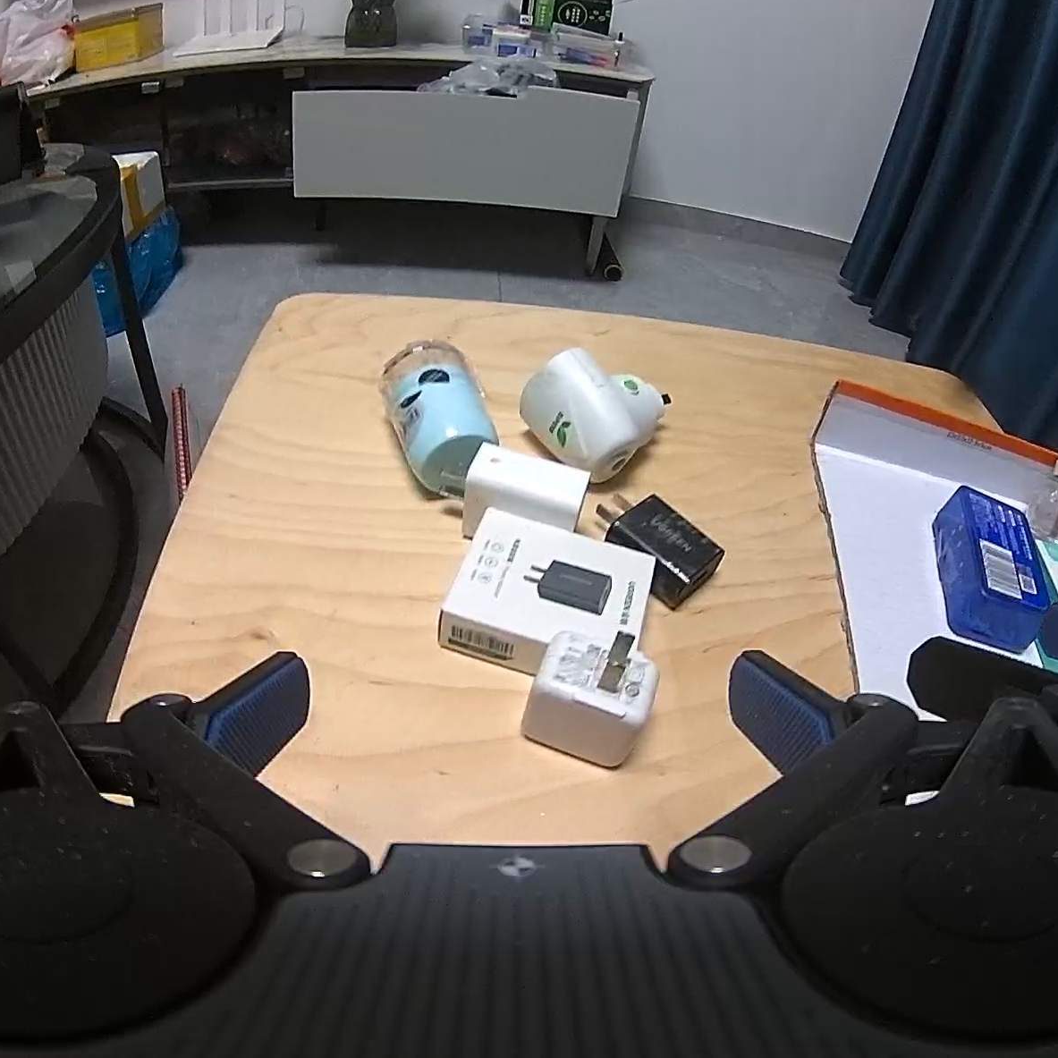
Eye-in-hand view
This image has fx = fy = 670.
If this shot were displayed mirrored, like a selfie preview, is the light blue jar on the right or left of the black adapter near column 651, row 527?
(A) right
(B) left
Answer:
(A)
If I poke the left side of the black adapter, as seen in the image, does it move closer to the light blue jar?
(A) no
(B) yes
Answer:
(A)
